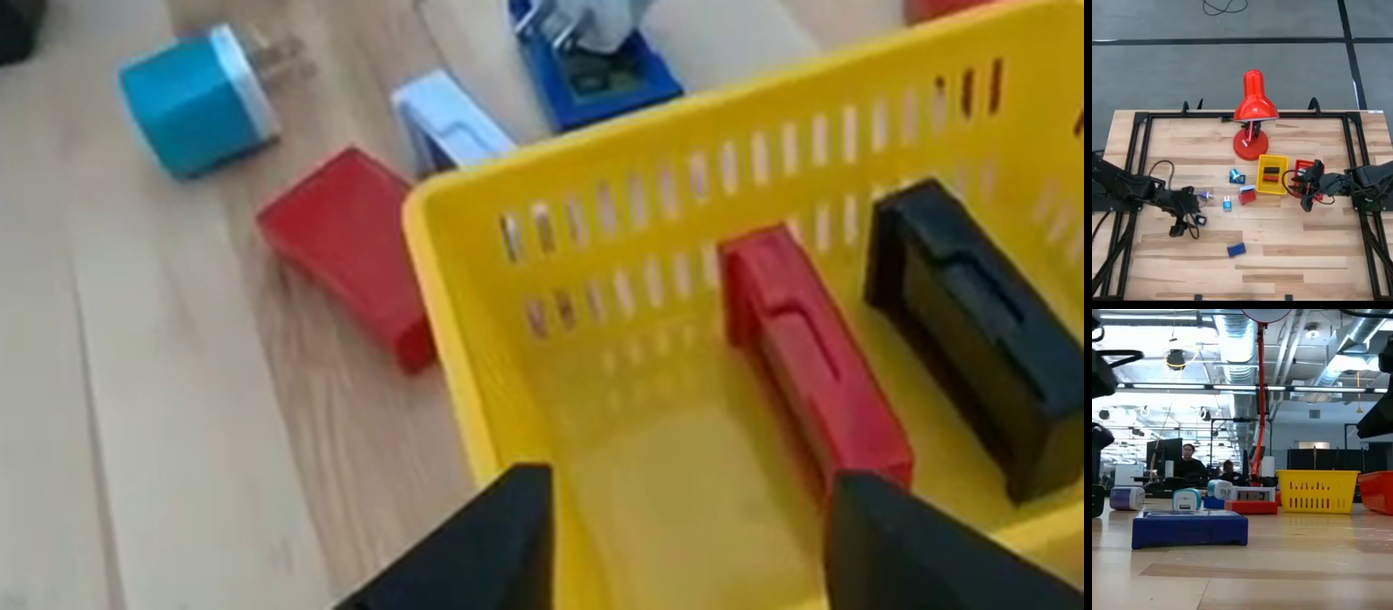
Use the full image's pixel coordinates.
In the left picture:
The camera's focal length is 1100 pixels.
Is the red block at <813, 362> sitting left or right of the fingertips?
right
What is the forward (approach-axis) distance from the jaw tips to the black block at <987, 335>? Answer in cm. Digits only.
10.2
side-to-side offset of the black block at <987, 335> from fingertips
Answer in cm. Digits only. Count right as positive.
6.6
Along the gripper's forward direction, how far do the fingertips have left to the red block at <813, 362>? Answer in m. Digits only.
0.100
